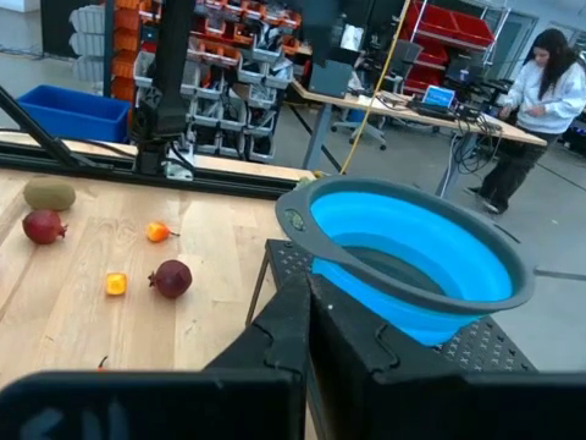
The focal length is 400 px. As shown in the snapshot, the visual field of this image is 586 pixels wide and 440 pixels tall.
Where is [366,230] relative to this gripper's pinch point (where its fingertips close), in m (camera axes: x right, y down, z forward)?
(0.075, -0.008, 0.322)

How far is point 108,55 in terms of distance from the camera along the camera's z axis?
250.3 centimetres

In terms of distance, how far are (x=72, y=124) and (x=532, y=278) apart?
231.0 centimetres

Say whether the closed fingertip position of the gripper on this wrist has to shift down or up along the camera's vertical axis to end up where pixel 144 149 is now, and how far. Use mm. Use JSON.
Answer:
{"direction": "up", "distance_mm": 151}

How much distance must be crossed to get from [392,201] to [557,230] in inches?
158.19

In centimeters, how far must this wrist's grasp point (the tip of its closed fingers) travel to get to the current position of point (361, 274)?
17.5

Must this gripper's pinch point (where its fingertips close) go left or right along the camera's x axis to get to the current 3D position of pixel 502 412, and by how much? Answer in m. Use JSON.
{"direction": "right", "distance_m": 0.016}

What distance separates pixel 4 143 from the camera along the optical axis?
701 millimetres

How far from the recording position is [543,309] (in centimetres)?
250.3

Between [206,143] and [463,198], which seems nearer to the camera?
[206,143]

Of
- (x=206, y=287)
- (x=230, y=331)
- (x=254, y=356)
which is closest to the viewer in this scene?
(x=254, y=356)

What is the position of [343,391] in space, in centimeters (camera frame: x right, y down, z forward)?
(0.9, 3.1, 7.1)

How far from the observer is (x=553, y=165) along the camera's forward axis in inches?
221.52

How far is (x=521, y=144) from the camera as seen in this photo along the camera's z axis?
3311 millimetres

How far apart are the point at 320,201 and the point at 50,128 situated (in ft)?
7.37

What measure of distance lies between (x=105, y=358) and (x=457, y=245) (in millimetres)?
383

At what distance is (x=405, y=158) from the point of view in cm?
424.3

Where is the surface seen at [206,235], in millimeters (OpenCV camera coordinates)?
(-145, 26, 652)

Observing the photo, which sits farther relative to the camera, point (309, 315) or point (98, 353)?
point (98, 353)

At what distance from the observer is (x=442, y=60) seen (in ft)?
15.78

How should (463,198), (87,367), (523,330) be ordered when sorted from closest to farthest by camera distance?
(87,367)
(523,330)
(463,198)

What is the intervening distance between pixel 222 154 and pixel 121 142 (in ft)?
2.01

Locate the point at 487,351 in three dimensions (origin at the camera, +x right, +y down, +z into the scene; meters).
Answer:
(0.173, 0.117, 0.362)

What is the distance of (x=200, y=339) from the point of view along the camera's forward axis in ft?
1.52

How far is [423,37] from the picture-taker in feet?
15.42

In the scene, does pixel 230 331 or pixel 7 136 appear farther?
pixel 7 136

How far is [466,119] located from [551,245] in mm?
1472
